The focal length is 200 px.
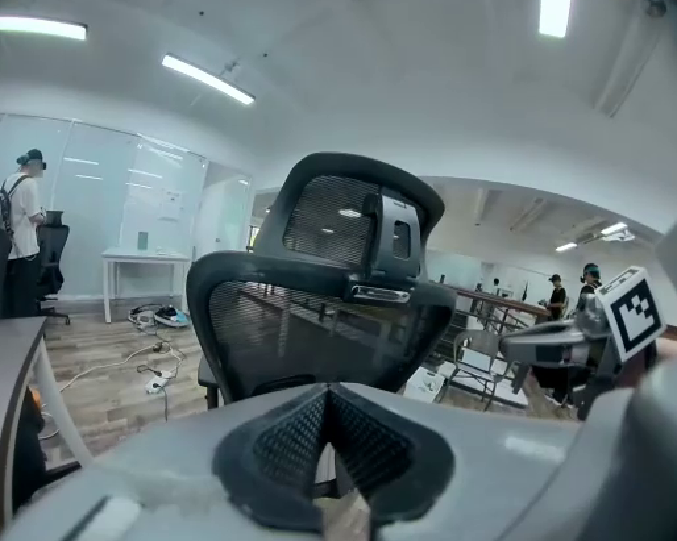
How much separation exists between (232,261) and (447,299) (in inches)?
14.62

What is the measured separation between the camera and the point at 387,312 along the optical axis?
35.8cm

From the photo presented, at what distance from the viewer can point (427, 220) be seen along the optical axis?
359mm

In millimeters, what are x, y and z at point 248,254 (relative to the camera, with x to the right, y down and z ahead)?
(-112, -21, 232)

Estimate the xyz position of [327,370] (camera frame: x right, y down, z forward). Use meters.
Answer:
(-0.021, 0.207, 0.381)

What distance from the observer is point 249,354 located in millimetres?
303

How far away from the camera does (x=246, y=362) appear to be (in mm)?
309

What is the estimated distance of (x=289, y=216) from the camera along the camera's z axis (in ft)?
0.93

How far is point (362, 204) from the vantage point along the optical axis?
0.939 ft

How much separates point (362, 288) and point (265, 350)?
0.20m

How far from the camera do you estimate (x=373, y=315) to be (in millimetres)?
350

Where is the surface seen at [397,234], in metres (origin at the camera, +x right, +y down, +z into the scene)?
(0.074, -0.045, 0.248)

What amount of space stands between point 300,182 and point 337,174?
5.4cm

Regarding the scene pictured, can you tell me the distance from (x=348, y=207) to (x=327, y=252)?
0.07m

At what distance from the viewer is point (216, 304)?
24.4 cm

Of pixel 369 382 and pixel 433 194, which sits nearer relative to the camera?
pixel 433 194

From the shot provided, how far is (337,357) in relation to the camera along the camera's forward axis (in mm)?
372

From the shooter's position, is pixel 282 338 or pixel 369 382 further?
pixel 369 382

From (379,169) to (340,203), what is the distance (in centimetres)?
7.3

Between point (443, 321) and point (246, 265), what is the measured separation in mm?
400

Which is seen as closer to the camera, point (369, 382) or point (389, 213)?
point (389, 213)
